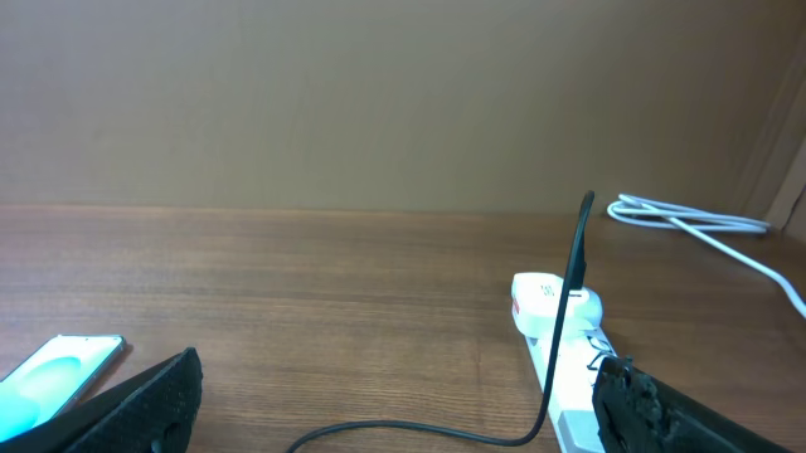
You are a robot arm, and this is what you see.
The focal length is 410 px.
Q1. Are my finger tips less than 0.2 m off from the phone at 48,383?
Options: Yes | No
A1. No

